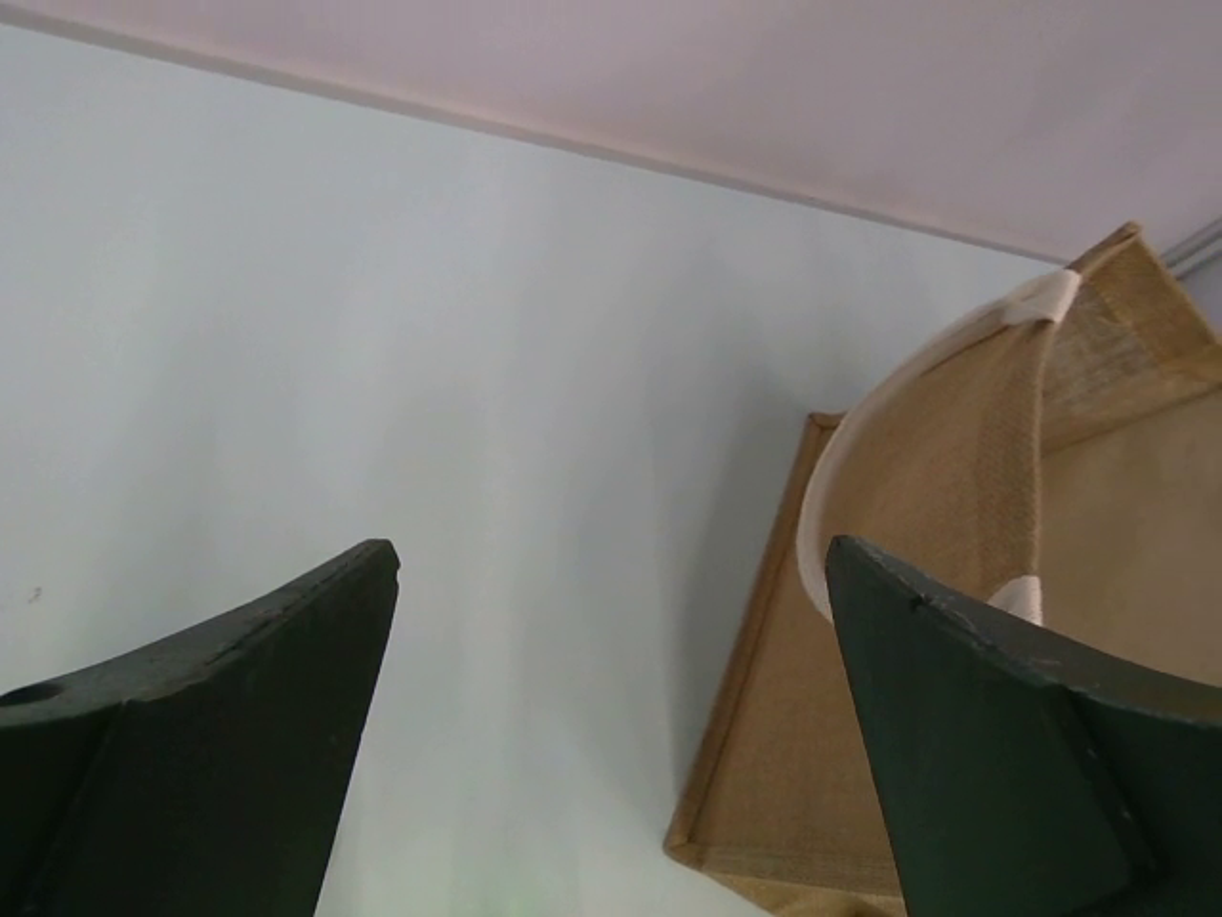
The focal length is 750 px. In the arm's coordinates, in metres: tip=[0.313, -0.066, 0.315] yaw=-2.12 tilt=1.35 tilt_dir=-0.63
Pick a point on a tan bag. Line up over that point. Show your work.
Tan bag: at (1033, 463)
Spot straight below the gripper: (425, 729)
Gap right in the picture ≈ 0.185 m
Gap up in the picture ≈ 0.072 m
Picture right, in the arm's axes = (cos(yaw), sin(yaw)) = (cos(-2.12), sin(-2.12)) = (-0.522, -0.853)
Picture up, in the arm's axes = (-sin(yaw), cos(yaw)) = (0.853, -0.522)
Move = gap right × picture right + gap up × picture up = 0.185 × (-0.522, -0.853) + 0.072 × (0.853, -0.522) = (-0.035, -0.195) m
Goal = tip + move = (0.313, -0.066) + (-0.035, -0.195) = (0.278, -0.261) m
Length of the move = √((-0.035)² + (-0.195)²) = 0.198 m
Lined up to begin with (within 0.02 m)? 0.198 ≥ 0.02, so no
